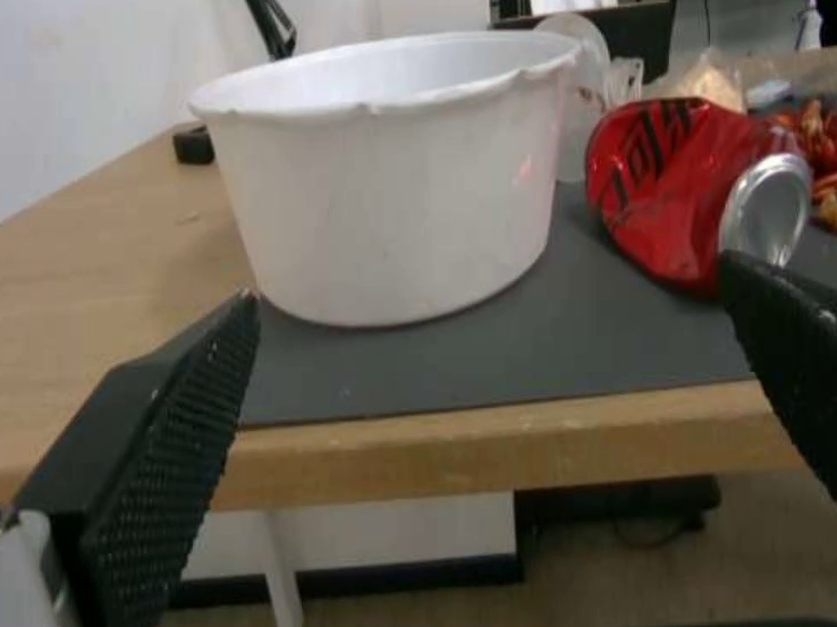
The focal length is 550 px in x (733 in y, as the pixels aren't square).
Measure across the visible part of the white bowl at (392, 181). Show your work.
Actual span ≈ 18.2 cm
Opposite edges: (234, 208), (556, 154)
Apparent span = sqrt((556 - 234)^2 + (208 - 154)^2) = 326 px
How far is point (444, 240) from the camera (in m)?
0.279
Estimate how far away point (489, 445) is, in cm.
23.8
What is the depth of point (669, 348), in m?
0.260
